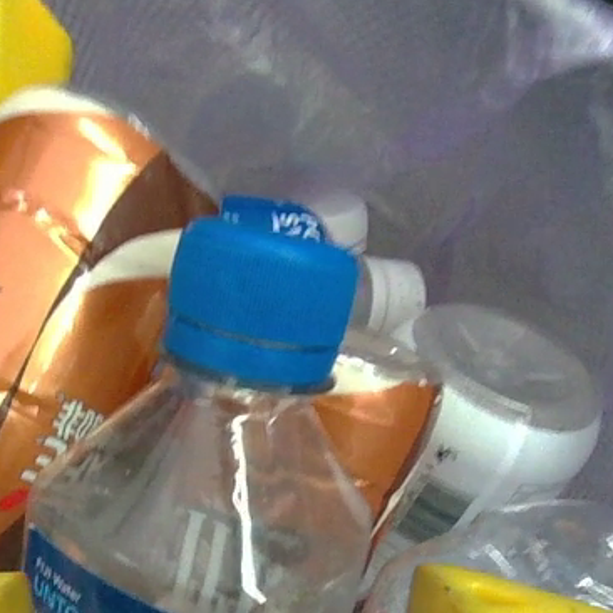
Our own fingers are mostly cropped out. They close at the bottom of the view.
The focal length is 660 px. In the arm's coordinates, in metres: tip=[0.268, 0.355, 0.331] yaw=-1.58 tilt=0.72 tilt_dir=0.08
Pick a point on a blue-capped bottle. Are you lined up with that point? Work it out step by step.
Blue-capped bottle: pixel (247, 454)
Spot straight below the gripper: (222, 600)
Error right in the picture ≈ 0.005 m
Error up in the picture ≈ 0.021 m
Picture right, in the arm's axes = (cos(yaw), sin(yaw)) = (cos(-1.58), sin(-1.58)) = (-0.009, -1.000)
Picture up, in the arm's axes = (-sin(yaw), cos(yaw)) = (1.000, -0.009)
Move = error right · picture right + error up · picture up = 0.005 · (-0.009, -1.000) + 0.021 · (1.000, -0.009) = (0.021, -0.005) m
New position = tip + move = (0.268, 0.355) + (0.021, -0.005) = (0.289, 0.350) m
Distance to move = √(0.021² + (-0.005)²) = 0.022 m
Lined up (within 0.02 m)? 0.022 ≥ 0.02, so no
